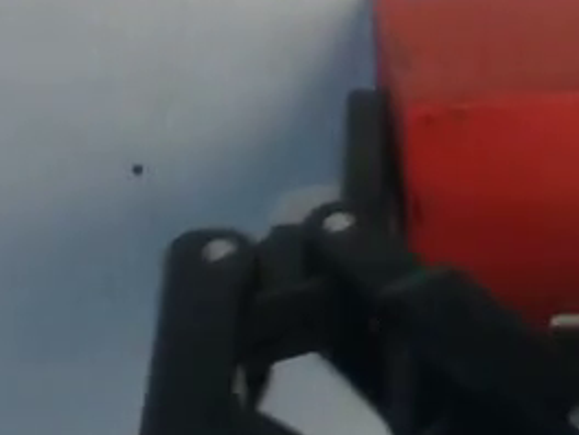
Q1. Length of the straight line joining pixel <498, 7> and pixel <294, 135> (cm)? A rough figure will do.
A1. ~5 centimetres.

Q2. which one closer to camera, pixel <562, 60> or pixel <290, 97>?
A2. Pixel <562, 60>.

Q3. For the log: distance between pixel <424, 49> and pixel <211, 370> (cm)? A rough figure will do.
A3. ~9 centimetres.

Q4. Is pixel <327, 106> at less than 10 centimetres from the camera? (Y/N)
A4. N.

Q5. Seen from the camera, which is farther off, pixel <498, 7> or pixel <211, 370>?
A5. Pixel <498, 7>.

